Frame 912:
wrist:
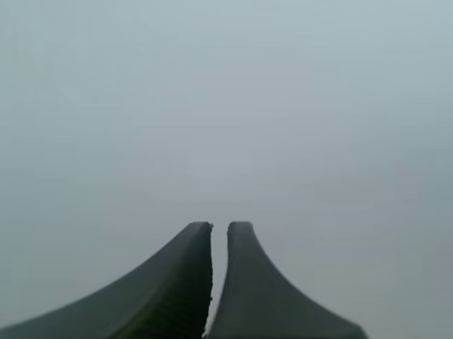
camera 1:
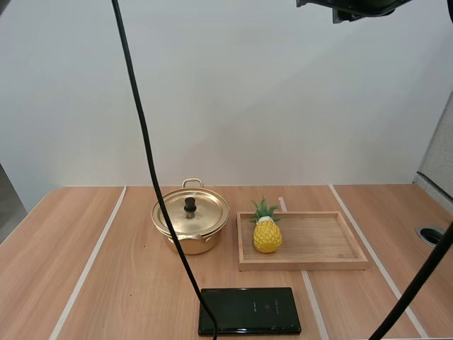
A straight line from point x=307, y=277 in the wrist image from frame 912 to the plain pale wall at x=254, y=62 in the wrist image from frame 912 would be 21.2cm long.
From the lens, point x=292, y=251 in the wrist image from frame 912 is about 35.8cm away.
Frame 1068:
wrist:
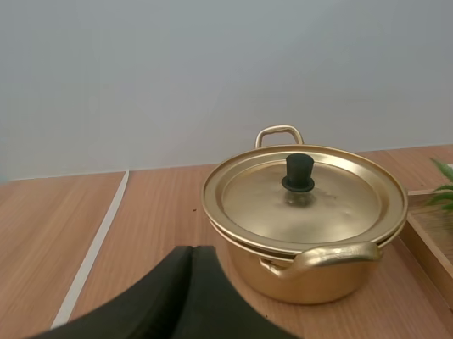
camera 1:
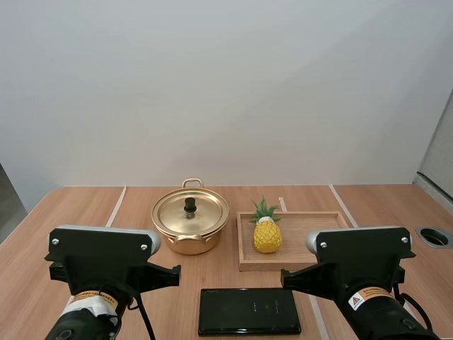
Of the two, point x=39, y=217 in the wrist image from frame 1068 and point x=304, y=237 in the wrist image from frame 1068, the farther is point x=39, y=217 in the wrist image from frame 1068.
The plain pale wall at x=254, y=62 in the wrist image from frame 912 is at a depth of 32.1cm.
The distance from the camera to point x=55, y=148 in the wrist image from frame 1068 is 48.7cm.
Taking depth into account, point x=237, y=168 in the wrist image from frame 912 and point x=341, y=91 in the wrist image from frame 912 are 11.7cm apart.
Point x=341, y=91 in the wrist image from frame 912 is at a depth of 31.7cm.
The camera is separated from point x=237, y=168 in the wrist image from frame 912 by 34.3cm.
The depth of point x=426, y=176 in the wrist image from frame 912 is 32.6cm.
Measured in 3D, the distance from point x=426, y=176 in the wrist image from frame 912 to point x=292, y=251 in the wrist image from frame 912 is 14.5cm.
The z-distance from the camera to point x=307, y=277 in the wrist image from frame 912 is 36.2cm.
